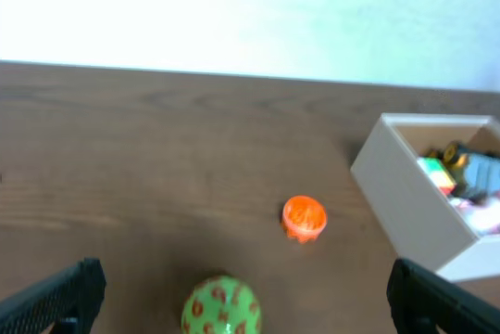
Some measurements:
### For the orange toy seen at <304, 211> and the green ball seen at <221, 309>, which is farther from the camera?
The orange toy.

### Grasp planning: width of the orange toy seen at <304, 211> in m?
0.052 m.

